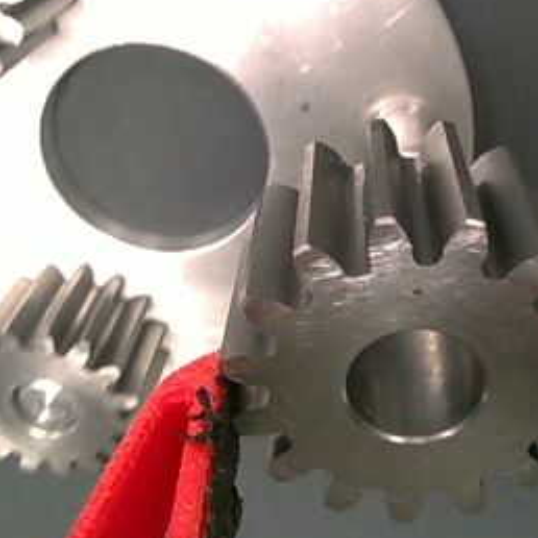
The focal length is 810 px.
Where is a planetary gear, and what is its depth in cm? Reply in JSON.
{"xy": [401, 263], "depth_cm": 7.8}
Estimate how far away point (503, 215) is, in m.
0.087
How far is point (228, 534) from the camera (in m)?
0.077
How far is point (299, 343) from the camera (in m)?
0.082
